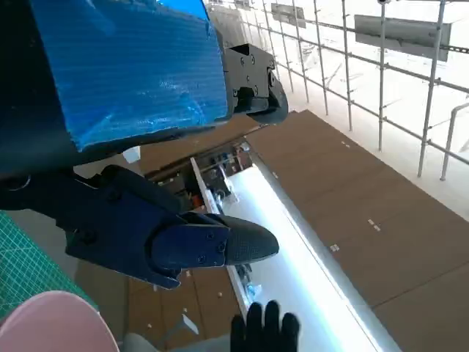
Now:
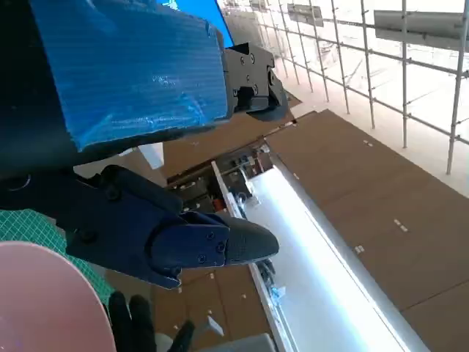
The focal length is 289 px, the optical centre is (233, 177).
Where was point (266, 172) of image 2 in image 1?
[245, 170]
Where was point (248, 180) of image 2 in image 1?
[227, 178]
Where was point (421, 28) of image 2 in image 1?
[399, 35]
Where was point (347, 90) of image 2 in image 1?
[327, 92]
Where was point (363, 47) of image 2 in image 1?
[343, 50]
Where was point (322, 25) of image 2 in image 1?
[304, 26]
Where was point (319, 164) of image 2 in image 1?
[297, 164]
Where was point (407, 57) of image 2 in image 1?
[385, 62]
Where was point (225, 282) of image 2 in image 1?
[201, 280]
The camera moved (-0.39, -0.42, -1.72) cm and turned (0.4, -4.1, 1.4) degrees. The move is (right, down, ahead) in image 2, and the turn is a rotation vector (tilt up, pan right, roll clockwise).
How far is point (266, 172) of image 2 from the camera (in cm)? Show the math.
Match in image 1: (245, 170)
Lens distortion: small
Without the rotation = (245, 170) rotated by (-0.4, 4.1, -1.4) degrees = (266, 171)
Disparity in y = 171 − 172 = -1 px, too small to triangulate
Depth by eye ≈ 345.6 cm
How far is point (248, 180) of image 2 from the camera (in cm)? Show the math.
Match in image 1: (227, 178)
Lens distortion: small
Without the rotation = (227, 178) rotated by (-0.4, 4.1, -1.4) degrees = (248, 180)
Disparity in x = 248 − 248 = 0 px, too small to triangulate
Depth by eye ≈ 342.7 cm
